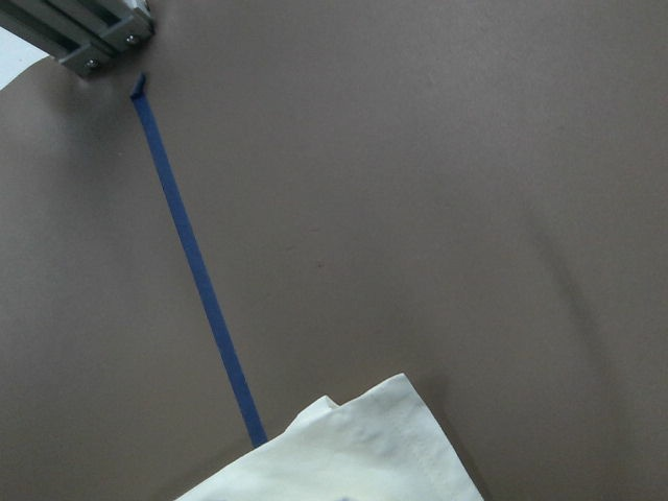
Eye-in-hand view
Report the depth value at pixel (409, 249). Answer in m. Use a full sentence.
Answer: Relative to the camera, pixel (409, 249) sits at a depth of 0.274 m.
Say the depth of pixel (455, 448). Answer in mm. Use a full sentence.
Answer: Pixel (455, 448) appears at a camera distance of 259 mm.
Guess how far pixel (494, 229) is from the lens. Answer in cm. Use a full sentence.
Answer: From the viewpoint of this photo, pixel (494, 229) is 26.4 cm away.
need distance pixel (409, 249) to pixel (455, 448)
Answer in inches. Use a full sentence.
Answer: Going straight from pixel (409, 249) to pixel (455, 448) covers 4.3 in.
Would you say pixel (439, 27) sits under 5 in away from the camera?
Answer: no
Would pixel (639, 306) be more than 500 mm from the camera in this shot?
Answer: no
